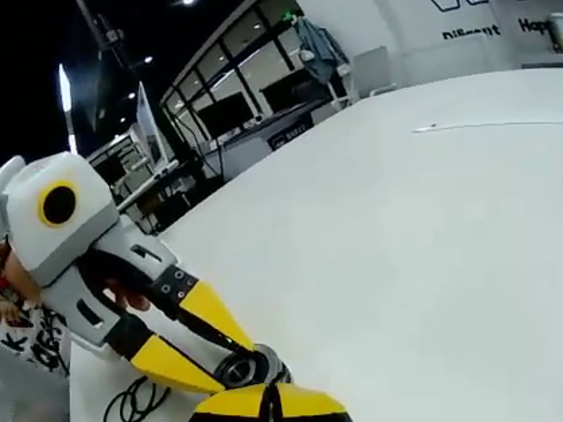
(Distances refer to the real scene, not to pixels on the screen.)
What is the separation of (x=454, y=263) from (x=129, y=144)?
575.8 cm

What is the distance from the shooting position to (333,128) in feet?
2.340

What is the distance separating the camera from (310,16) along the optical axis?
6.891 ft

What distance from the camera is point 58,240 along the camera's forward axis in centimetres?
12.9

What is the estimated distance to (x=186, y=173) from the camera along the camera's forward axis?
796 millimetres

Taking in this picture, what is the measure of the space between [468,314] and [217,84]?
192.81 inches

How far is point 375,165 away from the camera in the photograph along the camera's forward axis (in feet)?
1.152

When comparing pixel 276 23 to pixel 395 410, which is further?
pixel 276 23

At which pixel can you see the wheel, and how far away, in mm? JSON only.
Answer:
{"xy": [252, 366], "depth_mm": 127}

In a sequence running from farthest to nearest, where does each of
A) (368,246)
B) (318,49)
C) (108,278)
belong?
(318,49) → (368,246) → (108,278)

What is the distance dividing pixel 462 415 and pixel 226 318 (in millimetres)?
125

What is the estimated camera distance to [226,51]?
12.564 feet

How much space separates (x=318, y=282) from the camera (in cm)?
19.8

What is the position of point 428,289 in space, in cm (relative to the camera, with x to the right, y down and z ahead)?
(8.5, 4.1, 14.3)

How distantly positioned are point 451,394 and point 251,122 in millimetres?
2924

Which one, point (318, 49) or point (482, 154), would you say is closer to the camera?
point (482, 154)

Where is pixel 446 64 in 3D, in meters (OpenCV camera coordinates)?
(0.676, -0.623, 0.915)

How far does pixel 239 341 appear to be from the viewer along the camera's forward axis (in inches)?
5.28
